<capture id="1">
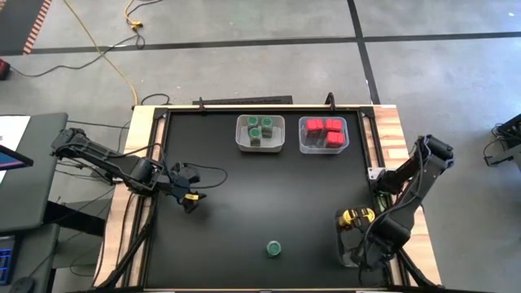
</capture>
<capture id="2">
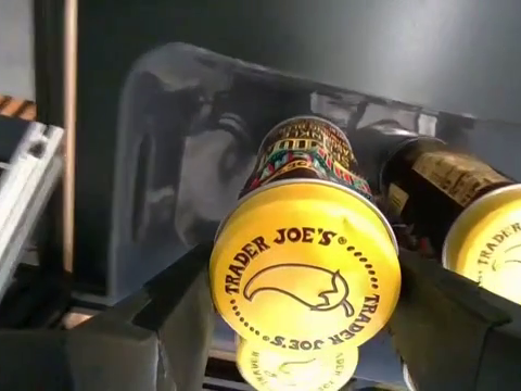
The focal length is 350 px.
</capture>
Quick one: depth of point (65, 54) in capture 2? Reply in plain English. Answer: 21.3 cm or so.
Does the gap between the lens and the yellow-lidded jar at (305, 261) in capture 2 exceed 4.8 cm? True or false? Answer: True.
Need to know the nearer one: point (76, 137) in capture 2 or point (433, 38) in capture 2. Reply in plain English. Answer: Point (433, 38) in capture 2, it seems.
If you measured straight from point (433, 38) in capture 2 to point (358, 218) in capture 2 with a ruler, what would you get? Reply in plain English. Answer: 17.1 cm
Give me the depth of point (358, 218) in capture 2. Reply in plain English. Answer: It's about 8.0 cm away.
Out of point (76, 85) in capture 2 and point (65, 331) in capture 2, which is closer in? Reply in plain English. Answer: I'd say point (65, 331) in capture 2.
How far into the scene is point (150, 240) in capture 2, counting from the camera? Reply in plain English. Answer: It's roughly 21.0 cm from the lens.
